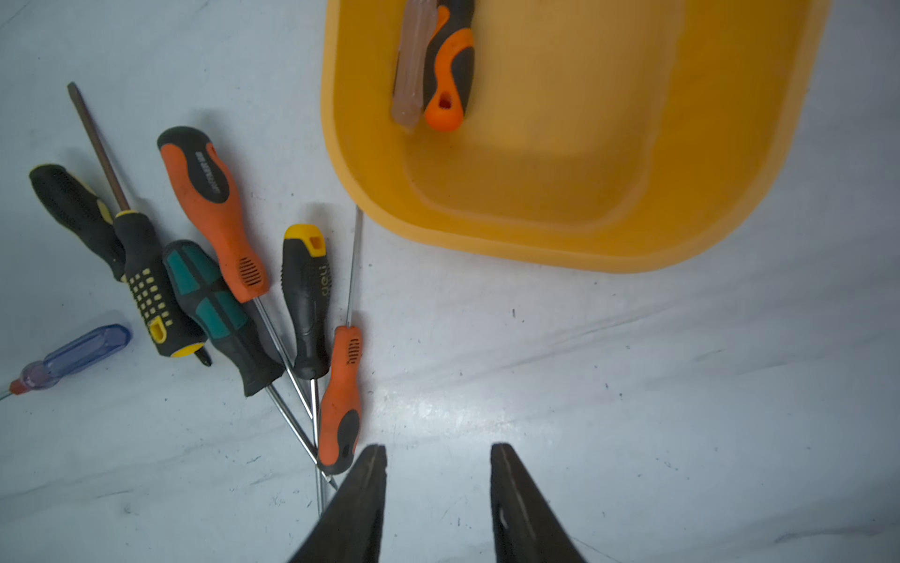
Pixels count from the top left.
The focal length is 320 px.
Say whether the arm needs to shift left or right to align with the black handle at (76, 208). Looks like left.
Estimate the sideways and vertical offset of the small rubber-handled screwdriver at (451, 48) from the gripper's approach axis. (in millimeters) Go 4 mm to the right and 114 mm up.
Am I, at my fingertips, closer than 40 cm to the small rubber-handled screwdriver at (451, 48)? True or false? true
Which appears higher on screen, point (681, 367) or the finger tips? Point (681, 367) is higher in the image.
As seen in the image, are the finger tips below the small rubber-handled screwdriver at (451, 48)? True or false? True.
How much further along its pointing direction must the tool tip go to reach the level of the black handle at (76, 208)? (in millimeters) The black handle at (76, 208) is 134 mm ahead.
